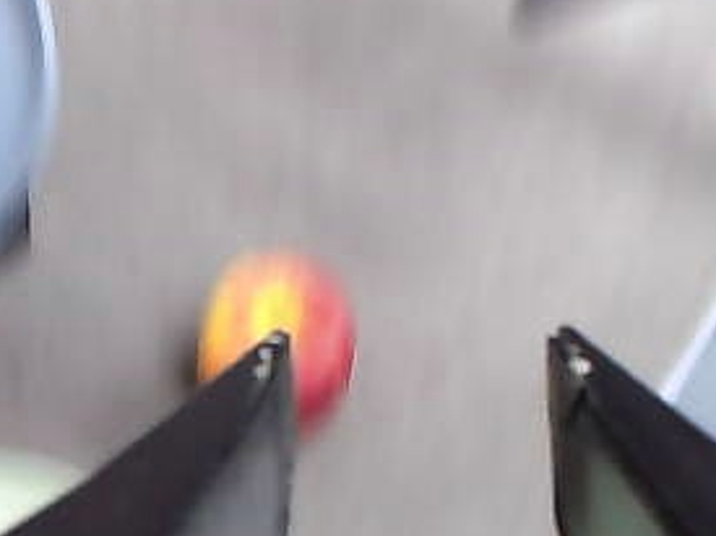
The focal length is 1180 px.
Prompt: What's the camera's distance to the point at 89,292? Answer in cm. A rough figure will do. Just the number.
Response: 59

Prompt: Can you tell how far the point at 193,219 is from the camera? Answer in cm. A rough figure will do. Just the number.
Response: 63

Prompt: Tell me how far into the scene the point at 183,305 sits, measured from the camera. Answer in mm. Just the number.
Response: 594

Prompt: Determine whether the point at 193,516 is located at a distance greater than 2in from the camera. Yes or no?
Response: Yes

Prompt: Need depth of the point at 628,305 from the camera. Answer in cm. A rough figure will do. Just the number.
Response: 63

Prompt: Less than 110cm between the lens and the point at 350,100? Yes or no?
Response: Yes

